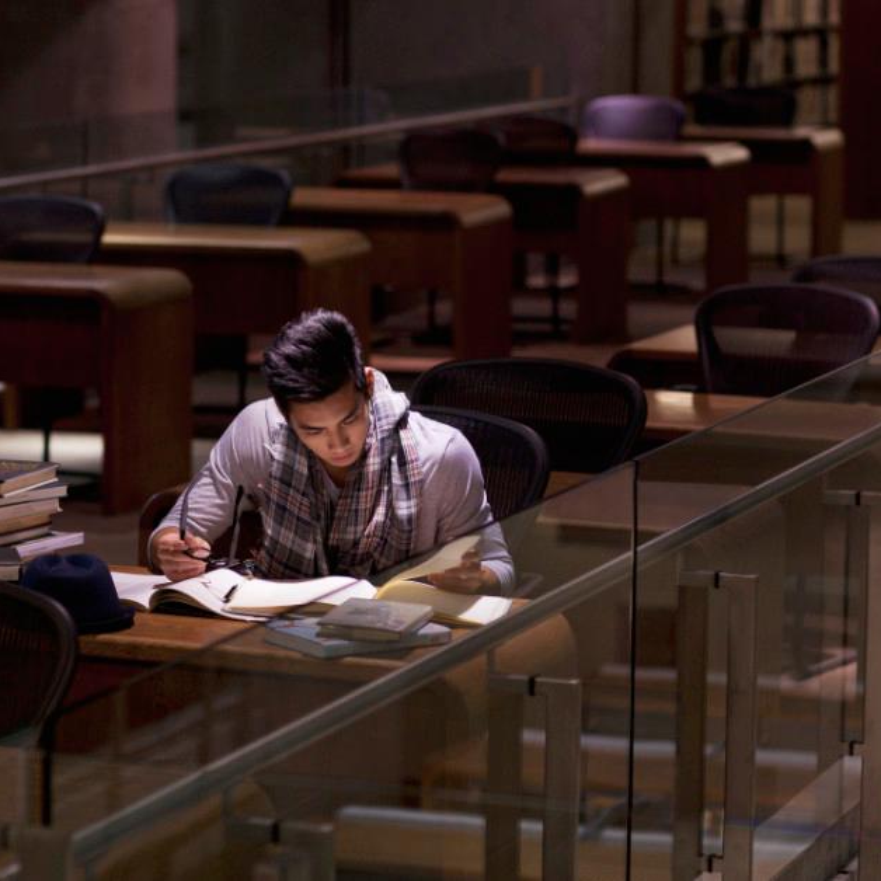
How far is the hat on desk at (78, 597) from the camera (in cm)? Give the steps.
Endpoints: (41, 556), (129, 628)
True size ≈ 18.3 cm
Apparent size = √((129 − 41)² + (628 − 556)²) = 114 px
Focal length ≈ 2340 px
Distance = focal length × true size / apparent size = 2340 × 18.3 / 114 = 375.6 cm
